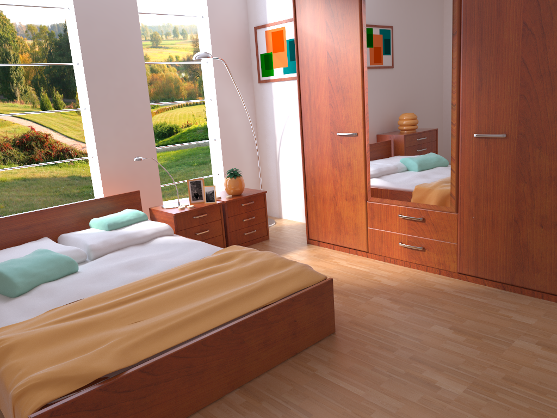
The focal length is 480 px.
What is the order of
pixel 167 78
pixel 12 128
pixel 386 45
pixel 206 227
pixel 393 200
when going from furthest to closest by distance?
pixel 167 78, pixel 12 128, pixel 206 227, pixel 393 200, pixel 386 45

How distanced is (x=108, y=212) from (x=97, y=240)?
593 mm

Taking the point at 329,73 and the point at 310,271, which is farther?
the point at 329,73

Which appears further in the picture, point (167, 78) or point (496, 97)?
point (167, 78)

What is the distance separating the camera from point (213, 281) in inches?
93.7

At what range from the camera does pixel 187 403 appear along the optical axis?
6.21ft

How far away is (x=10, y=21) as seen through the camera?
5071 millimetres

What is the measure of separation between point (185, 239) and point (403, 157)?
1.53 m

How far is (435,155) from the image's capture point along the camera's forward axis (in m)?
2.97

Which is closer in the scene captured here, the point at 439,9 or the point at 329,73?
the point at 439,9

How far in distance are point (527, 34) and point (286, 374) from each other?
2.07 meters

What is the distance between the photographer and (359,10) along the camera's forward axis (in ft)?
10.4

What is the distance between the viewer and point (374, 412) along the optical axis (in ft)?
6.09

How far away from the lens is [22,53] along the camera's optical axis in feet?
17.0

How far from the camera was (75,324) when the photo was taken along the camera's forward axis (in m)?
2.01

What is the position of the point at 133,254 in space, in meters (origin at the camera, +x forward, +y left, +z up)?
(3.03, 0.91, -0.29)

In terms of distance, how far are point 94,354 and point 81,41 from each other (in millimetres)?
2661

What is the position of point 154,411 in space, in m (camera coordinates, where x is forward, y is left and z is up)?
(1.79, 0.46, -0.75)

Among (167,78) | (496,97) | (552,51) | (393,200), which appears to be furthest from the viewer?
(167,78)

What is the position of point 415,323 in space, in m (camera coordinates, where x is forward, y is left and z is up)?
(2.52, -0.71, -0.60)

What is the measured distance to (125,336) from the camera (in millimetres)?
1893

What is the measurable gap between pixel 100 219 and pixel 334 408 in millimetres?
2155

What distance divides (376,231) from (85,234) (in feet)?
6.58
